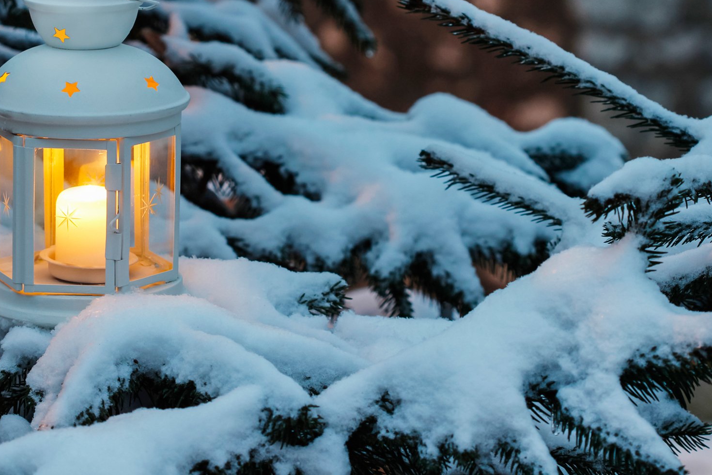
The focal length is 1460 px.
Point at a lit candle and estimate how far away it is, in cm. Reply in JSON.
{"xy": [82, 226], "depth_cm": 94.3}
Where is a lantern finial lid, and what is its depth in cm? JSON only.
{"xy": [83, 5], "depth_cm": 90.5}
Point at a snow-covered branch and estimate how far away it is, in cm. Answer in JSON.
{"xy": [550, 63], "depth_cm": 85.9}
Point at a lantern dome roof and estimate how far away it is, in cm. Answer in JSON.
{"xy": [85, 95], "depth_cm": 89.5}
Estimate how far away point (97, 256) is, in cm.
94.6
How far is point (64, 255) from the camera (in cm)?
94.8
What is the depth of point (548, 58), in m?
0.859
